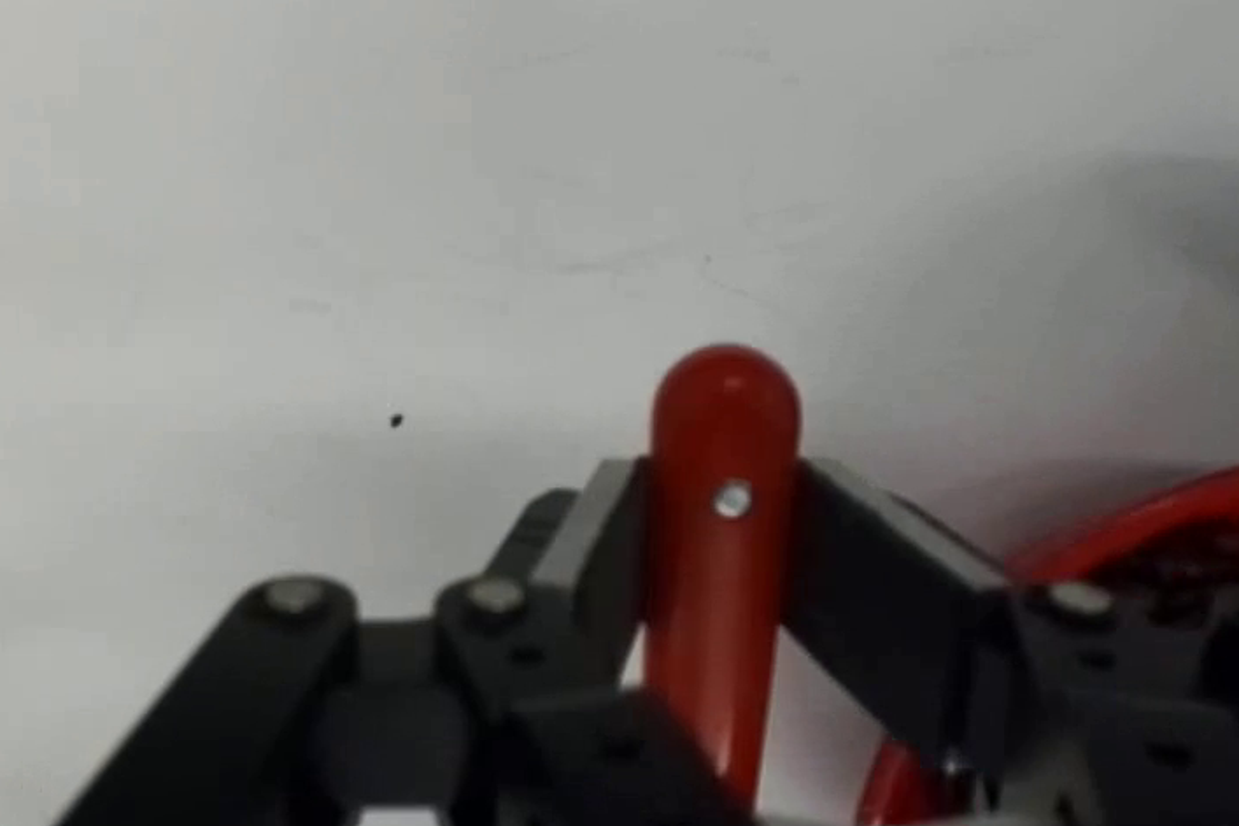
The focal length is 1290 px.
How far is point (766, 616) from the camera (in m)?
0.162
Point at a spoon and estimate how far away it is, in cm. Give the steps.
Pixel: (726, 637)
Endpoints: (651, 573), (786, 580)
Size in pixels = √((786 − 651)² + (580 − 573)²) = 135 px
Physical size ≈ 1.7 cm
Depth = focal length × physical size ÷ size in pixels = 1290 × 1.7 ÷ 135 = 16.2 cm
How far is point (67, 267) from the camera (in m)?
0.261
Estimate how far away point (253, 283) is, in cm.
26.4
